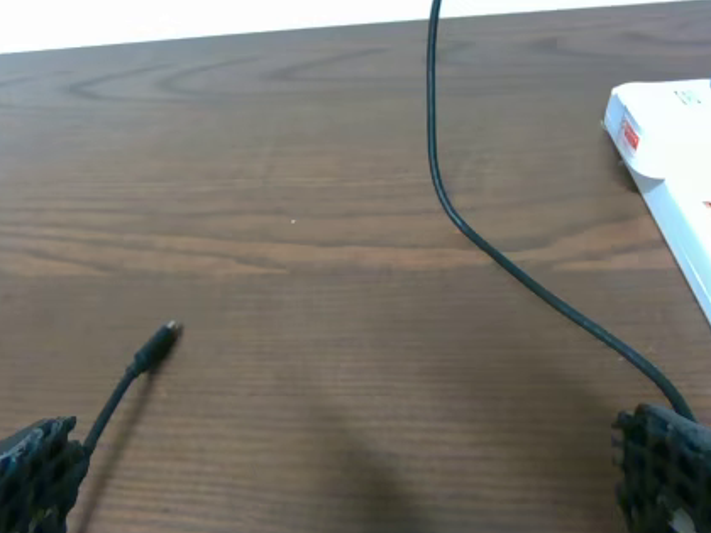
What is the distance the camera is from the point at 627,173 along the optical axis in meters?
0.33

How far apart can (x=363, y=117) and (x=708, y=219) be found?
0.23m

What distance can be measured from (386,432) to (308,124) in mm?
257

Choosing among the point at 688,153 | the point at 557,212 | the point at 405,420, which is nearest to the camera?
the point at 405,420

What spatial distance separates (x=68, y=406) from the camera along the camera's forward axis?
245mm

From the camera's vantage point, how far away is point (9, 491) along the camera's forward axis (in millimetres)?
73

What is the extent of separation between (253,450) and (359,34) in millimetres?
420

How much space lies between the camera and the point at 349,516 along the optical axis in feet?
0.65

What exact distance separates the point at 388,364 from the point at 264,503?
0.08 meters

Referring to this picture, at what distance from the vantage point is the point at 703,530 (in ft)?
0.25

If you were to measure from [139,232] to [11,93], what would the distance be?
296mm

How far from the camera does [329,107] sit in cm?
42.0

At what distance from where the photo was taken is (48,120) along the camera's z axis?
0.46 metres

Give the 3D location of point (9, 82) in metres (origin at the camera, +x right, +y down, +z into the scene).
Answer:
(-0.342, -0.182, 0.525)

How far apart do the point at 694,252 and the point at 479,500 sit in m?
0.16

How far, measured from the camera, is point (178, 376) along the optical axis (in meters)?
0.25

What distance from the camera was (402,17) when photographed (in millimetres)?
540

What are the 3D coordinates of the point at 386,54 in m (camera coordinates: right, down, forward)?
(0.027, -0.183, 0.476)

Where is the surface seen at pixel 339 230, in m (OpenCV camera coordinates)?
(-0.009, -0.020, 0.315)

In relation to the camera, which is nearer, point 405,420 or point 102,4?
point 405,420

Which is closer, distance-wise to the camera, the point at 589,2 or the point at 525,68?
the point at 525,68

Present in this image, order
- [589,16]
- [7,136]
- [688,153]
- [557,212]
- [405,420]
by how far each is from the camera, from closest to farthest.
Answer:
[405,420], [688,153], [557,212], [7,136], [589,16]

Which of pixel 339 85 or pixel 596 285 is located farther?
pixel 339 85
